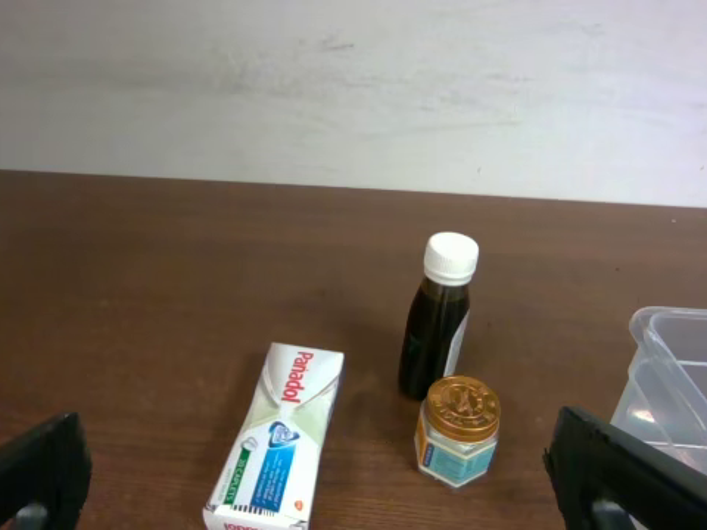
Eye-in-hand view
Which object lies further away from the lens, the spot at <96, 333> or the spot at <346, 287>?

spot at <346, 287>

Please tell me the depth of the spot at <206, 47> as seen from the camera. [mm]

550

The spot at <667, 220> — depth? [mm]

602

